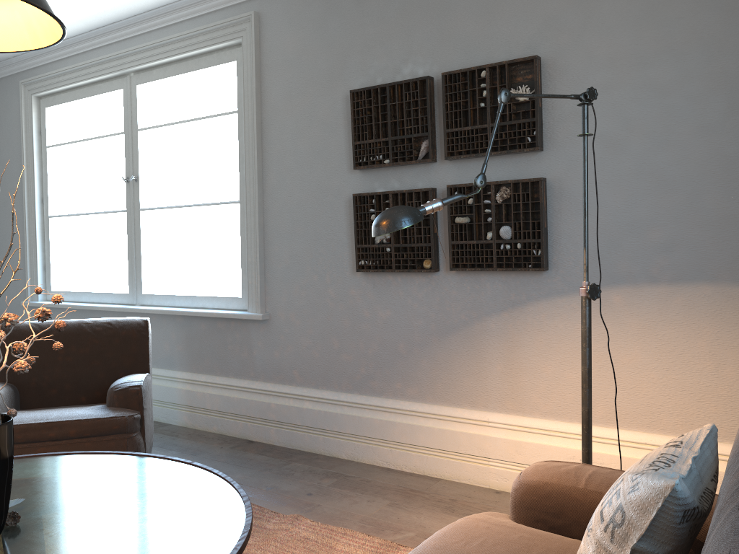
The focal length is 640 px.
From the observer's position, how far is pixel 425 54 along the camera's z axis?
3193mm

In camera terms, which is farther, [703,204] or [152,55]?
[152,55]

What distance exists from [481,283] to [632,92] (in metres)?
1.06

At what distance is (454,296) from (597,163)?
0.90 meters

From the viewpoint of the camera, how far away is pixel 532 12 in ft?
9.48

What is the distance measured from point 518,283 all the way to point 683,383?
2.61 feet

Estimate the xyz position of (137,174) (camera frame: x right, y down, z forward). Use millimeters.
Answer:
(-1637, -696, 4514)

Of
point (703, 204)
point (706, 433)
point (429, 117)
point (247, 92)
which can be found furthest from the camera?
point (247, 92)

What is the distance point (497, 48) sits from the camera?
9.79ft

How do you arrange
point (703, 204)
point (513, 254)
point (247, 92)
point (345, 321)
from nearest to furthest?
point (703, 204) → point (513, 254) → point (345, 321) → point (247, 92)

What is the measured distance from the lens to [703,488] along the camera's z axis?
1193mm

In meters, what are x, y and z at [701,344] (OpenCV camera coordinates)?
(1.33, 0.29, 2.56)

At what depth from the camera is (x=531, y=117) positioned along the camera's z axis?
2.85 meters

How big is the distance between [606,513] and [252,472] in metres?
2.46

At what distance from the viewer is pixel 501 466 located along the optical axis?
300cm

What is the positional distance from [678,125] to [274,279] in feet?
7.44

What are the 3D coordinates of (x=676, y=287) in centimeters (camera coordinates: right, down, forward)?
(125, 6, 260)

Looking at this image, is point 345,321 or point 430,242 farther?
point 345,321

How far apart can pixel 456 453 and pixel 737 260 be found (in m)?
1.51

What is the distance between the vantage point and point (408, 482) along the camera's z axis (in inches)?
123

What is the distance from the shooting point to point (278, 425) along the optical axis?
3763 millimetres

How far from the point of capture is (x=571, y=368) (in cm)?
285

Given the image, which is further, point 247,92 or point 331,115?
point 247,92
